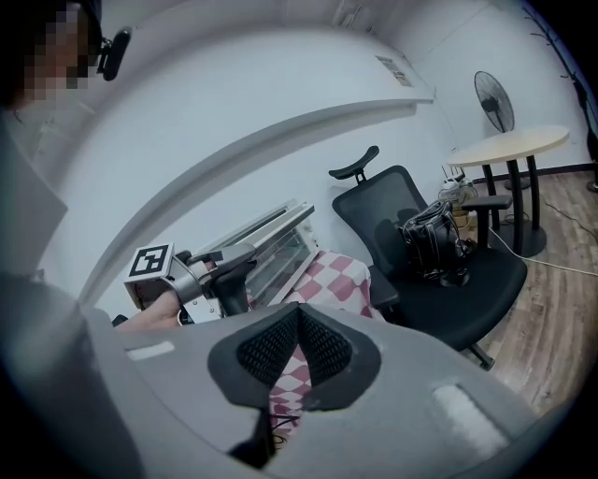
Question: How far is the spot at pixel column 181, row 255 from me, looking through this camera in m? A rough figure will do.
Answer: 0.15 metres.

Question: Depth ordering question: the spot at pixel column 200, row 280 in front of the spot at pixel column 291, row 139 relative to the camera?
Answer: Yes.

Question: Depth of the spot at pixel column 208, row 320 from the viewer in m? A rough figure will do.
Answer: 0.12 metres.

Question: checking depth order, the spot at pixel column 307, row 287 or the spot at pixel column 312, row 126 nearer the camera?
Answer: The spot at pixel column 307, row 287.

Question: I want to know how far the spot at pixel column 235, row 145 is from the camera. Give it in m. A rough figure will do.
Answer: 0.70 metres.

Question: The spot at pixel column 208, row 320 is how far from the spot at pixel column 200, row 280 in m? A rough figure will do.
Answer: 0.05 metres.

